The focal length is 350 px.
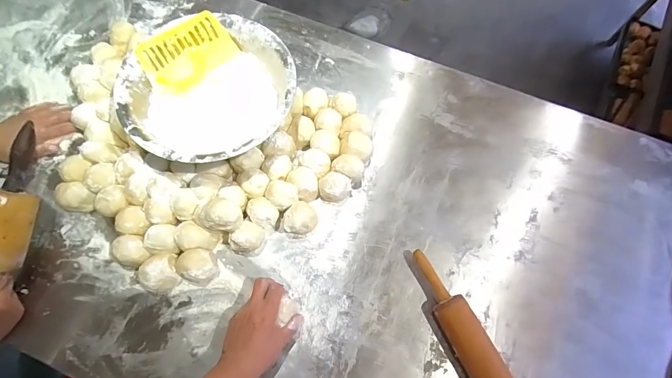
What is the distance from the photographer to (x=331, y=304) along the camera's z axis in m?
0.573

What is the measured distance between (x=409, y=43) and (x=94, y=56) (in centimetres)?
147.1

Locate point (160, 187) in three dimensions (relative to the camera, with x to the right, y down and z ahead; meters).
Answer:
(-0.292, -0.002, 0.583)

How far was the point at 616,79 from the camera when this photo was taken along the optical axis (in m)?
1.566

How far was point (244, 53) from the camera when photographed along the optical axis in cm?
65.0

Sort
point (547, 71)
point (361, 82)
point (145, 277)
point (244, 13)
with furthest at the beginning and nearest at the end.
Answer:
point (547, 71) > point (244, 13) > point (361, 82) > point (145, 277)

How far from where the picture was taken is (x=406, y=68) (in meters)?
0.758

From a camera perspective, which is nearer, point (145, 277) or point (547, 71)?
point (145, 277)

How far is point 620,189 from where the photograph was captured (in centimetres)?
67.4

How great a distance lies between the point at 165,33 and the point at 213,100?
0.130 meters

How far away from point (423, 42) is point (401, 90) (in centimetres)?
121.4

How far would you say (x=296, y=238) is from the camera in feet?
2.018

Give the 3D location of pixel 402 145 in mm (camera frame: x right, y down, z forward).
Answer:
(131, -85, 691)

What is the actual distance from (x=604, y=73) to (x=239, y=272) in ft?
6.219

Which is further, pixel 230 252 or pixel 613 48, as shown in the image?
pixel 613 48

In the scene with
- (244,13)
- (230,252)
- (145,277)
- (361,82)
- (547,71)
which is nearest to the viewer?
(145,277)

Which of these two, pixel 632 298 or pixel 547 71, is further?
pixel 547 71

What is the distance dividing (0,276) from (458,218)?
744mm

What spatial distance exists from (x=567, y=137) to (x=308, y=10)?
5.291 feet

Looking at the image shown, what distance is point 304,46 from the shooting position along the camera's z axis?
0.768 metres

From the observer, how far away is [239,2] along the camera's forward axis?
81.5cm

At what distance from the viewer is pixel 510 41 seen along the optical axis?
1747mm

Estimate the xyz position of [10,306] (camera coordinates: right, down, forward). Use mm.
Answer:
(-494, 178, 532)
